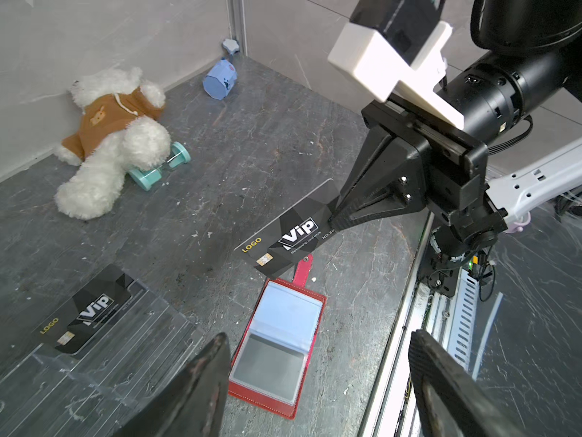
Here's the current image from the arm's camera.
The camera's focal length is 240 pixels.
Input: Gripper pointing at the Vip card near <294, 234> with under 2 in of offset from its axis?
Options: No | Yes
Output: Yes
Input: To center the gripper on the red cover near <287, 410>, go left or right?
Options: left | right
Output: left
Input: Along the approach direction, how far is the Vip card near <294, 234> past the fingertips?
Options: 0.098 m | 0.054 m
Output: 0.098 m
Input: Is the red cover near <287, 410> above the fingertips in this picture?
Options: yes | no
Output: no
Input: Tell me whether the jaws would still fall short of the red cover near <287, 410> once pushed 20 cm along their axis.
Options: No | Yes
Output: No
